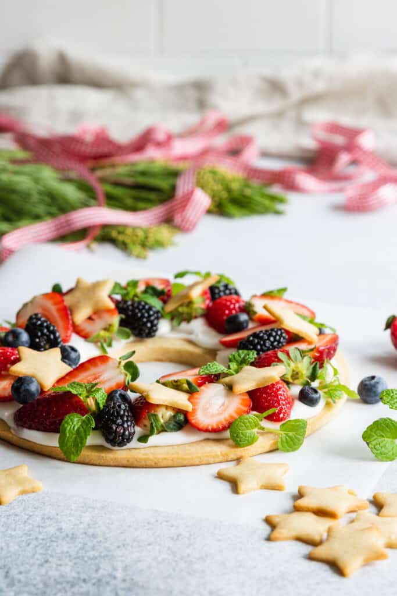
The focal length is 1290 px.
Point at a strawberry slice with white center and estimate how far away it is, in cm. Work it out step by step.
Pixel: (97, 373)
Endpoints: (56, 380), (122, 373)
Size in the image = sqrt((122 - 56)^2 + (380 - 373)^2) = 66 px
Real size: about 3.7 cm
Distance from the camera = focal length * real size / size in the image = 1290 * 3.7 / 66 = 72.3 cm
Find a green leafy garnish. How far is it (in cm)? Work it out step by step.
Pixel: (85, 393)
Endpoints: (53, 387), (105, 400)
Size in the image = sqrt((105 - 53)^2 + (400 - 387)^2) = 54 px
Real size: about 2.9 cm
Distance from the camera = focal length * real size / size in the image = 1290 * 2.9 / 54 = 69.3 cm
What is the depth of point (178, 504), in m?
0.66
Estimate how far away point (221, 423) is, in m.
0.70
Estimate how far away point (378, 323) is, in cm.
88.3
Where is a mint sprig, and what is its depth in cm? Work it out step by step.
Pixel: (254, 425)
Endpoints: (229, 428), (305, 433)
Size in the image = sqrt((305 - 229)^2 + (433 - 428)^2) = 76 px
Real size: about 4.1 cm
Distance from the camera = focal length * real size / size in the image = 1290 * 4.1 / 76 = 69.6 cm
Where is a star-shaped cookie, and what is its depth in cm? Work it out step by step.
Pixel: (350, 547)
Endpoints: (308, 554), (383, 543)
Size in the image = sqrt((383 - 308)^2 + (554 - 543)^2) = 76 px
Real size: about 3.6 cm
Distance from the camera = focal length * real size / size in the image = 1290 * 3.6 / 76 = 61.1 cm
